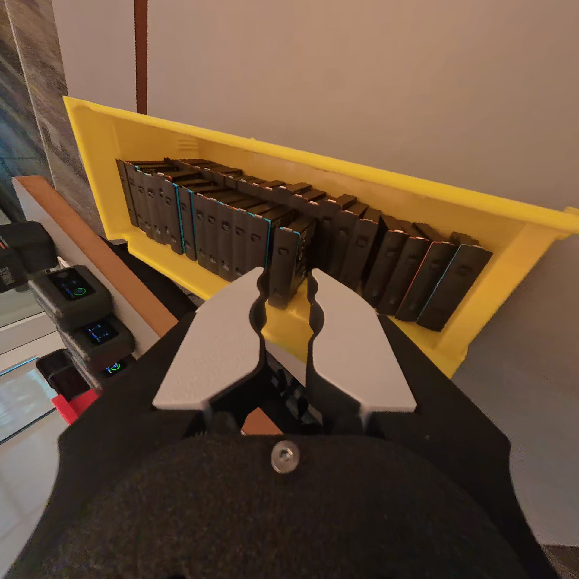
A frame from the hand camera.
- i need the depth for point (63,311)
- Its depth is about 11.4 in.
- Note to self: check how much farther point (405,248) is from the camera than point (322,274).
- Depth difference is 1.0 in.
- At what distance from the camera does point (89,373) appear?
- The camera is 13.7 in from point (89,373).
- What is the depth value of point (132,183)?
- I'd estimate 8.0 in.
- Find the distance between point (368,434) and the camera.
- 2.5 in or so.
- How far does point (462,241) lie from the point of view of this shot?
- I'd estimate 5.2 in.
